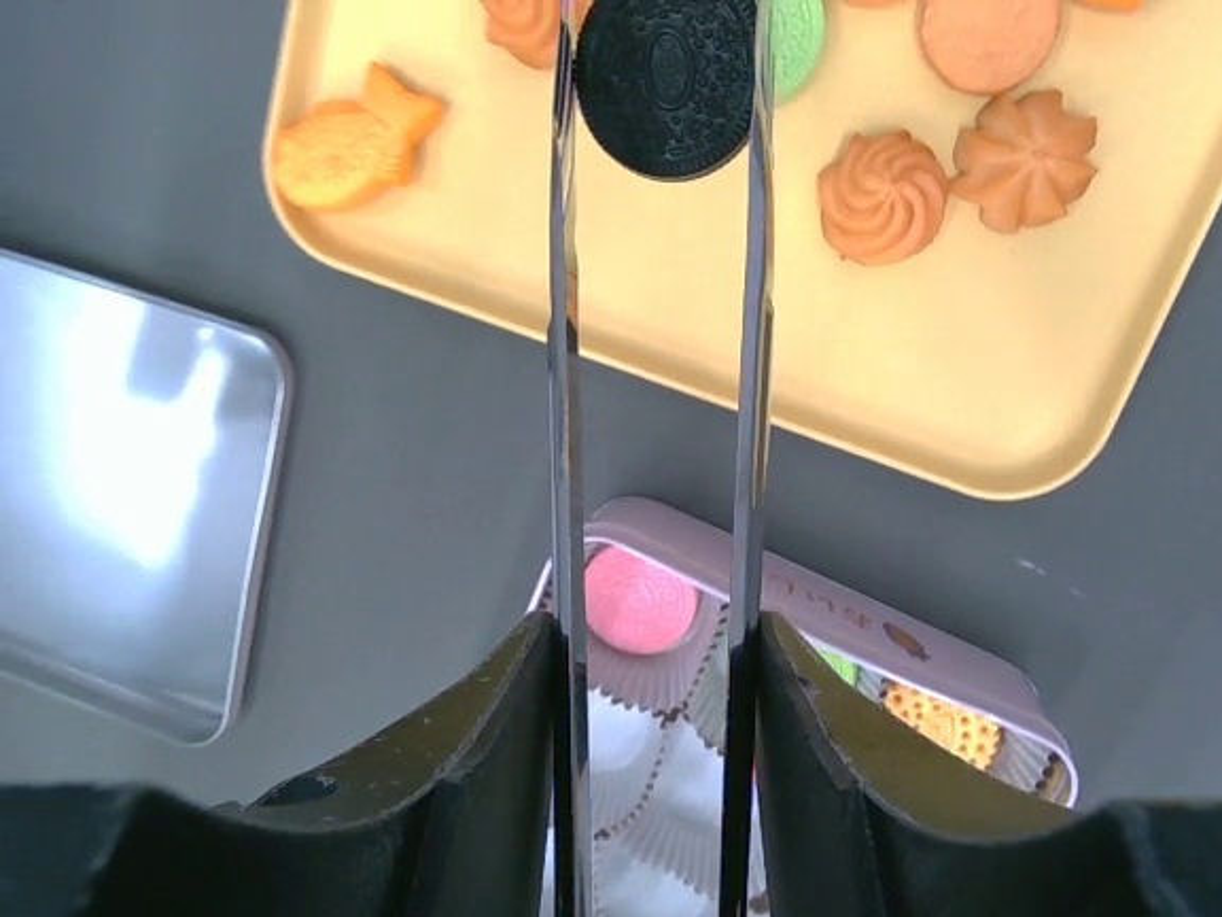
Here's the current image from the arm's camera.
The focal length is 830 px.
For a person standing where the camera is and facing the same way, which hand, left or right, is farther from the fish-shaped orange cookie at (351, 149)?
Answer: right
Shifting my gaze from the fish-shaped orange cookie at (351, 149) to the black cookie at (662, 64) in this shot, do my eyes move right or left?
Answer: right
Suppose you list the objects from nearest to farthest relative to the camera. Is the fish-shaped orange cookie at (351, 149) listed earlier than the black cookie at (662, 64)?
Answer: no
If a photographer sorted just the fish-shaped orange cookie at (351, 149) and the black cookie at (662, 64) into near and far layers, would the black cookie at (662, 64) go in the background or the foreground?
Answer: the foreground
